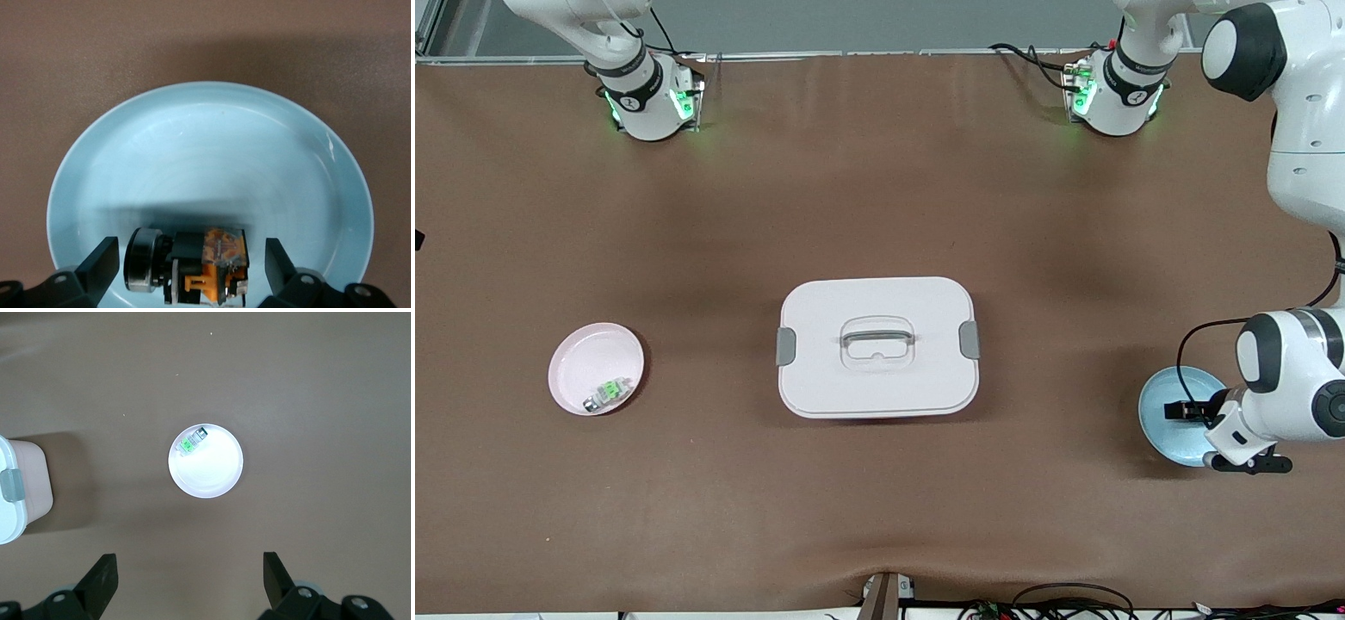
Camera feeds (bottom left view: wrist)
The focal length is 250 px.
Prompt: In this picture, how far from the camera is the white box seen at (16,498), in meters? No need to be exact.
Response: ~0.49 meters

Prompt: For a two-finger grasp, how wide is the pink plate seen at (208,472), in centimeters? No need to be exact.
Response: ~19 centimeters

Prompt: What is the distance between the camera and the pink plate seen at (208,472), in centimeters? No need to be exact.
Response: ~63 centimeters

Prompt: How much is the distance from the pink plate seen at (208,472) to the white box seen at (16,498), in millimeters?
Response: ~415 millimeters

